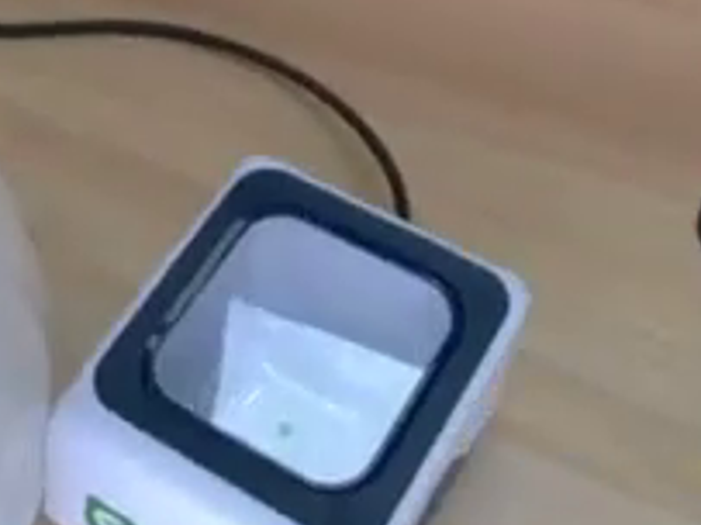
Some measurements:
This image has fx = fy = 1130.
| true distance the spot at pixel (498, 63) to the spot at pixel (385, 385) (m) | 0.235 |
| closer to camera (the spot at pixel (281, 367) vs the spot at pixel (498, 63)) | spot at pixel (281, 367) |
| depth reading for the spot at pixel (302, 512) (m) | 0.260 |
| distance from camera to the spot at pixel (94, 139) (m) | 0.415 |
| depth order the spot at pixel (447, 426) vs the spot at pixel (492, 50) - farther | spot at pixel (492, 50) |
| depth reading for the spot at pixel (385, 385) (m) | 0.284 |
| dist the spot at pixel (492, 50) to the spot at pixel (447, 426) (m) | 0.251 |
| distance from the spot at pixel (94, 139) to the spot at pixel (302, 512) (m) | 0.206 |
